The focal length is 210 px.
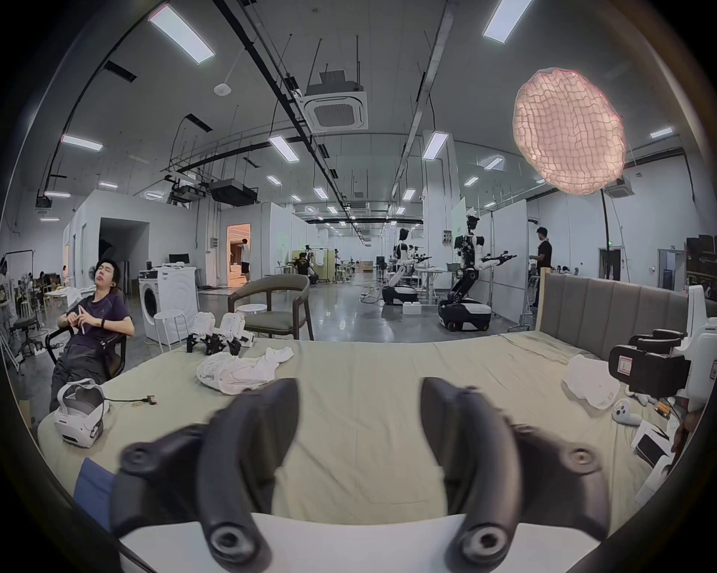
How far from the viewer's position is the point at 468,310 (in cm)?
243.1

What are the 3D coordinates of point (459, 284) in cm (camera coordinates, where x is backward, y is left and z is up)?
(-266.9, -136.2, 4.1)

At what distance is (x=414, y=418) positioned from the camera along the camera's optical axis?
0.462m

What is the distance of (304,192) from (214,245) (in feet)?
12.897

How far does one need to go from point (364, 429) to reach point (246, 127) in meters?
6.658

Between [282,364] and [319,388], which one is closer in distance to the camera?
[319,388]

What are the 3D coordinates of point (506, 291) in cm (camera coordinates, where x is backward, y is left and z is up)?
(-275.1, -227.4, -6.3)

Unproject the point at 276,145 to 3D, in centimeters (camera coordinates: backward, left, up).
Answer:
(-362.1, 175.8, 301.4)

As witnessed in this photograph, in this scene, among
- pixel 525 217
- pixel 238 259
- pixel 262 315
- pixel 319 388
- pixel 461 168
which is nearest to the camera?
pixel 319 388

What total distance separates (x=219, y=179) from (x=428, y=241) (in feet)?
23.838

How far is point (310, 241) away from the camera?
7.714 meters

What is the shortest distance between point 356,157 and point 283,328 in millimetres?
6898

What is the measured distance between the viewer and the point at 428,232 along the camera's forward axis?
5737 mm

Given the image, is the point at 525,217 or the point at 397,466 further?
the point at 525,217

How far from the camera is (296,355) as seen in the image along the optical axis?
0.858 meters

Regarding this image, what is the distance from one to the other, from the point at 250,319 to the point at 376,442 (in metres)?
1.369

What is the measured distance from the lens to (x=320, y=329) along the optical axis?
2.930 meters

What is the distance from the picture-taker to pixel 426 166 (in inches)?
219.61

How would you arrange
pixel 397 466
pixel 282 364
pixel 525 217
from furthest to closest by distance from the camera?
pixel 525 217
pixel 282 364
pixel 397 466

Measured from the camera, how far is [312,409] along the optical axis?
1.656 ft

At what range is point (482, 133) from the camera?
455.3cm

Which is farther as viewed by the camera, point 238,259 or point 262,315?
point 238,259

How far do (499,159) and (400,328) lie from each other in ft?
23.224
